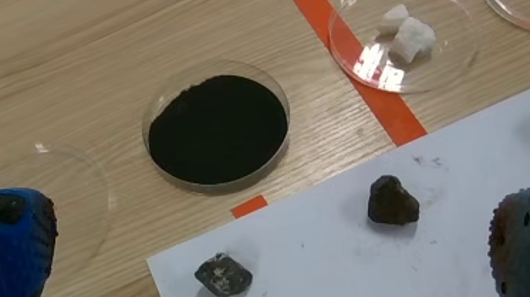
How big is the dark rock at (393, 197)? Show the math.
Physical size ≈ 2.4 cm
Endpoints: (393, 176), (393, 223)
Apparent size = 223 - 176 = 47 px
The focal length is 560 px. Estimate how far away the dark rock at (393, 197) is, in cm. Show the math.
Depth = focal length * physical size / apparent size = 560 * 2.4 / 47 = 28.6 cm
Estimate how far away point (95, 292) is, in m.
0.30
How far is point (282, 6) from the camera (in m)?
0.38
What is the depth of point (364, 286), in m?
0.29
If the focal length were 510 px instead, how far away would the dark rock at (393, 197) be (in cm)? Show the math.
Depth = focal length * physical size / apparent size = 510 * 2.4 / 47 = 26.0 cm
